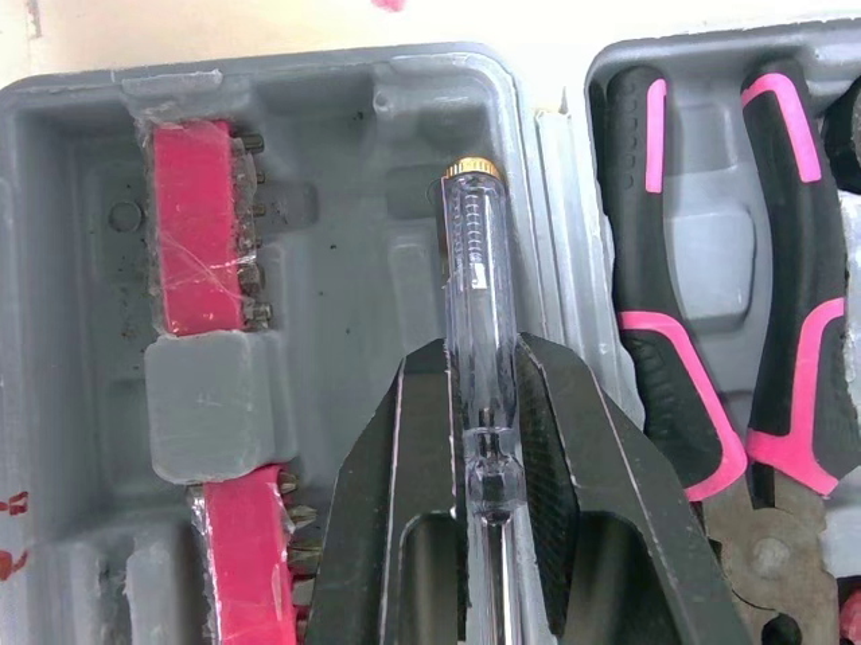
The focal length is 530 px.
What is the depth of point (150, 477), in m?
0.11
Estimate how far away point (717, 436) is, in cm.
11.2
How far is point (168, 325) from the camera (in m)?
0.11
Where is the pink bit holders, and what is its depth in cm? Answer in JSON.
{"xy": [203, 229], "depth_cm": 11.1}
